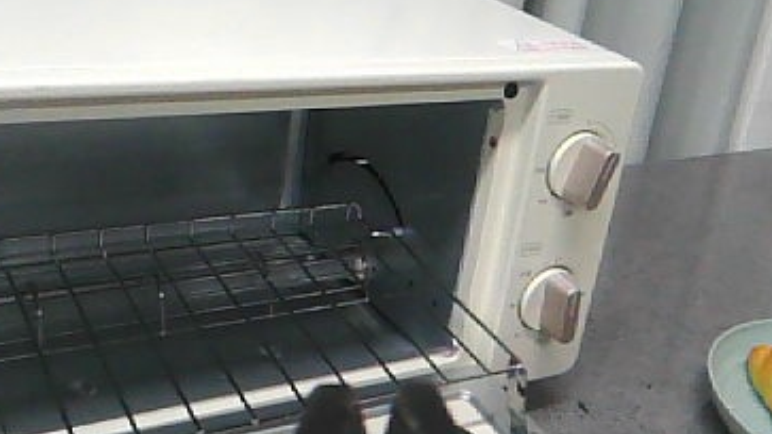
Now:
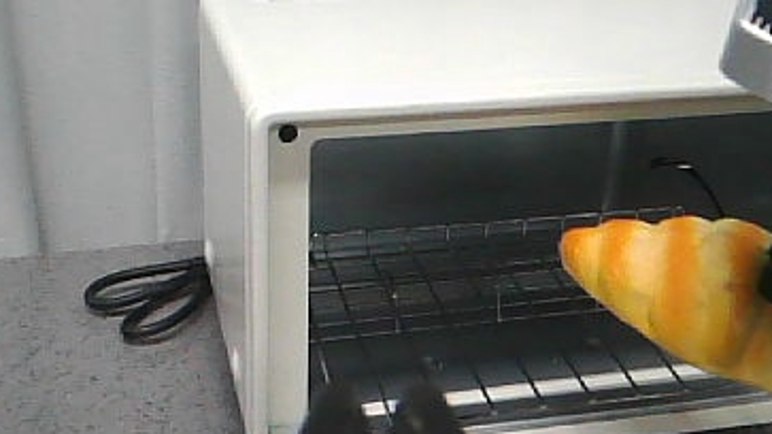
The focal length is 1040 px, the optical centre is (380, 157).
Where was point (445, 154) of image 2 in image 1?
[106, 150]
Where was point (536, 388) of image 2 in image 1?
[192, 410]
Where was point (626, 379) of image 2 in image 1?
[292, 392]
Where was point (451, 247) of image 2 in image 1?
[112, 254]
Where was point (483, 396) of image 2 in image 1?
[130, 425]
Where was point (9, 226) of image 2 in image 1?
out of view
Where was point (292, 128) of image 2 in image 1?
out of view
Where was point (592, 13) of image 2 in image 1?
out of view
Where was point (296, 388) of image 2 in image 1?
out of view
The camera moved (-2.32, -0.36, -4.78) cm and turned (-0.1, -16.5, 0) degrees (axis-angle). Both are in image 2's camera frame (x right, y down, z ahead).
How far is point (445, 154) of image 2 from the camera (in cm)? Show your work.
Match in image 1: (106, 150)
Lens distortion: small
Corrected for the turn = (106, 150) rotated by (0.1, 16.5, 0) degrees = (412, 148)
Disparity in x = 412 - 445 = -33 px
Pixels from centre = 412 - 380 = 32 px
Depth = (focal length · move right - pixels from centre · move ahead) / disparity = (1040 · (-2.32) - 32 · (-4.78)) / (-33) = (-2412.8 - (-152.96)) / (-33) = -2259.84 / (-33) = 68.5 cm
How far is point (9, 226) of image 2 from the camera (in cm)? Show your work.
Match in image 1: out of view, so can't triangulate
Estimated depth ≈ 70.7 cm
